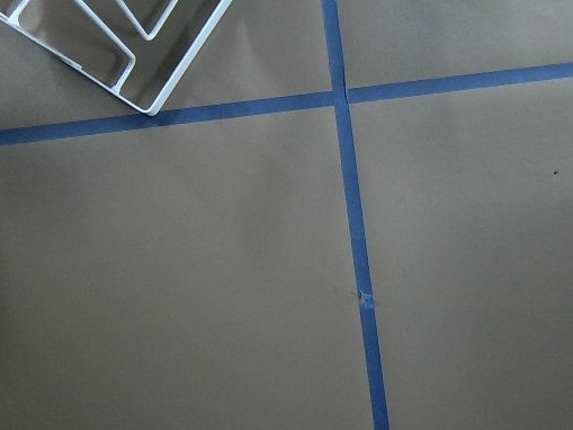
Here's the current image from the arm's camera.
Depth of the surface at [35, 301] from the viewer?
34.6 cm
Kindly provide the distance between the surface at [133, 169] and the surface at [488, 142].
23.4 cm
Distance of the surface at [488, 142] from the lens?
34.2 cm
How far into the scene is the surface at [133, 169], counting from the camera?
34.4 cm
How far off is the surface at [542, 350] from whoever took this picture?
34.5 cm
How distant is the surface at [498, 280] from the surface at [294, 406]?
15.9 cm
